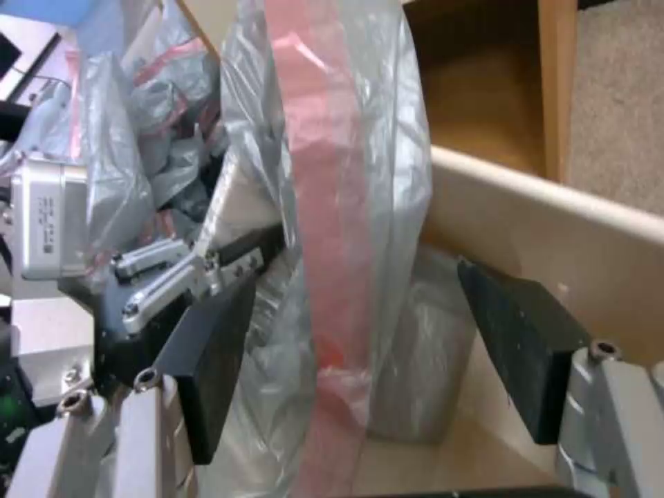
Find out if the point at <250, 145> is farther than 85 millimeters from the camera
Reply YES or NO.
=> YES
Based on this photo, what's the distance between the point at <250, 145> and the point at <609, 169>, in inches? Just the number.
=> 19.4
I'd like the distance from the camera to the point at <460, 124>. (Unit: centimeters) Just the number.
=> 51.5
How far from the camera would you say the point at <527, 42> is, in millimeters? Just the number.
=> 515
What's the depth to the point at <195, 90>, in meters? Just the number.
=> 0.837
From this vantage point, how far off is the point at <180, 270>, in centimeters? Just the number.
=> 17.8
